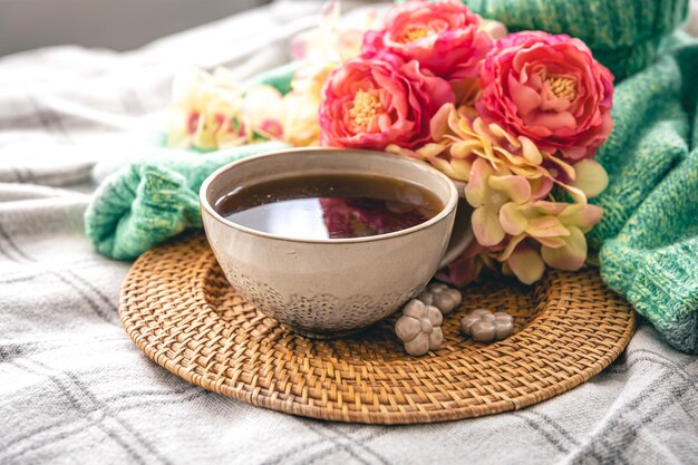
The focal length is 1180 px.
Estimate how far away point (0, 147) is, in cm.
84.7
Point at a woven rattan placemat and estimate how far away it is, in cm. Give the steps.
Pixel: (374, 356)
Edge pixels: (128, 333), (614, 356)
Size in pixels = sqrt((614 - 128)^2 + (356 - 333)^2) = 487 px
Physical size ≈ 24.8 cm
Distance from the camera = focal length * physical size / size in pixels = 1180 * 24.8 / 487 = 60.1 cm
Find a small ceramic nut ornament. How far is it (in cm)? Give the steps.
Pixel: (419, 328)
Edge pixels: (415, 299), (423, 354)
Size in pixels = sqrt((423 - 415)^2 + (354 - 299)^2) = 56 px
Physical size ≈ 2.9 cm
Distance from the camera = focal length * physical size / size in pixels = 1180 * 2.9 / 56 = 61.1 cm
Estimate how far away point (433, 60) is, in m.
0.664
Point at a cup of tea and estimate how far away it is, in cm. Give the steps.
Pixel: (329, 233)
Edge pixels: (206, 231), (469, 235)
Size in pixels = sqrt((469 - 206)^2 + (235 - 231)^2) = 263 px
Physical size ≈ 13.4 cm
Distance from the camera = focal length * physical size / size in pixels = 1180 * 13.4 / 263 = 60.1 cm
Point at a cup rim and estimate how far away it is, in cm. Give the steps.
Pixel: (328, 241)
Edge pixels: (199, 194), (457, 203)
Size in pixels = sqrt((457 - 199)^2 + (203 - 194)^2) = 258 px
Physical size ≈ 13.1 cm
Distance from the camera = focal length * physical size / size in pixels = 1180 * 13.1 / 258 = 59.9 cm
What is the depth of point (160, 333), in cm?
61.1
